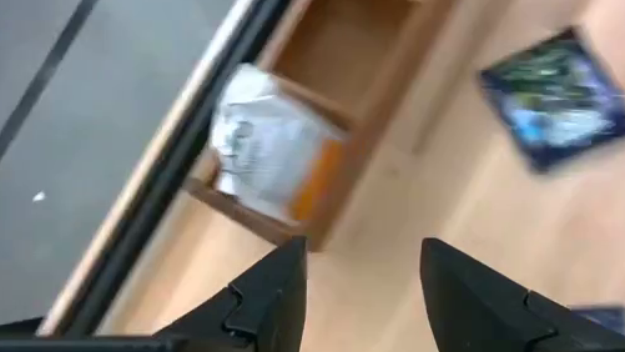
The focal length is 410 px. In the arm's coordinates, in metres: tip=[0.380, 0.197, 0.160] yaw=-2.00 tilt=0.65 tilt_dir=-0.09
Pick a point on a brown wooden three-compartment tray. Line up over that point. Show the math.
Brown wooden three-compartment tray: at (349, 41)
Spot straight below the gripper: (411, 278)
Offset right in the picture ≈ -0.032 m
Offset up in the picture ≈ 0.157 m
Picture right, in the arm's axes = (cos(yaw), sin(yaw)) = (cos(-2.00), sin(-2.00)) = (-0.416, -0.909)
Picture up, in the arm's axes = (-sin(yaw), cos(yaw)) = (0.909, -0.416)
Move = offset right × picture right + offset up × picture up = -0.032 × (-0.416, -0.909) + 0.157 × (0.909, -0.416) = (0.156, -0.036) m
Target = tip + move = (0.380, 0.197) + (0.156, -0.036) = (0.536, 0.161) m
Length of the move = √(0.156² + (-0.036)²) = 0.160 m
Already lined up (within 0.02 m)? 0.160 ≥ 0.02, so no
